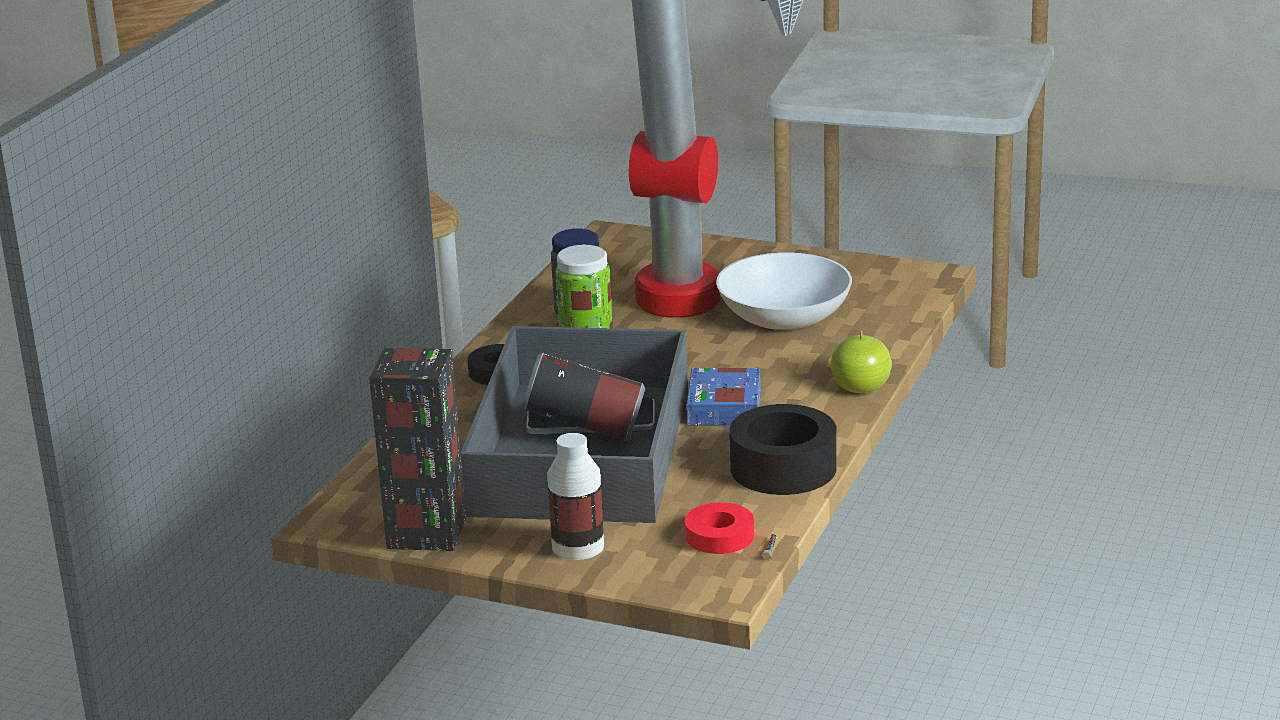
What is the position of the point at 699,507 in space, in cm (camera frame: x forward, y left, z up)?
(241.1, -6.1, -15.1)

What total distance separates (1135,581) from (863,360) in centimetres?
101.2

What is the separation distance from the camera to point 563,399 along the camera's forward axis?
2.532 metres

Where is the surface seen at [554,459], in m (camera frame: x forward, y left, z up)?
(2.405, 0.087, -0.102)

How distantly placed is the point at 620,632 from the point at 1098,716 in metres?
0.689

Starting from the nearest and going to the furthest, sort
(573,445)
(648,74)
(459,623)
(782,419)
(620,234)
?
1. (573,445)
2. (782,419)
3. (648,74)
4. (620,234)
5. (459,623)

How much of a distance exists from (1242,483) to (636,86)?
182.9 cm

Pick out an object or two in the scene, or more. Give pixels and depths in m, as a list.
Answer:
- bottle (575, 500): 2.334 m

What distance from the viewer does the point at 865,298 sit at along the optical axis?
288.5 centimetres

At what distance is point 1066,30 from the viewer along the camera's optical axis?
4.713 metres

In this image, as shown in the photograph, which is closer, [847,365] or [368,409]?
[847,365]

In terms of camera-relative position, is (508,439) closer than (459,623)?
Yes

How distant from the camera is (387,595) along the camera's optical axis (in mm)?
3279

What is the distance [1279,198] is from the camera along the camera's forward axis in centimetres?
469.1

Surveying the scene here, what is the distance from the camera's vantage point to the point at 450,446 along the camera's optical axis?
236.2 centimetres

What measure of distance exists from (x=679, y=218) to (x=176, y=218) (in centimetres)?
59.5

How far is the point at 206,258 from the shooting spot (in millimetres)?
2711

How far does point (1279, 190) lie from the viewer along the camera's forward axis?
186.12 inches
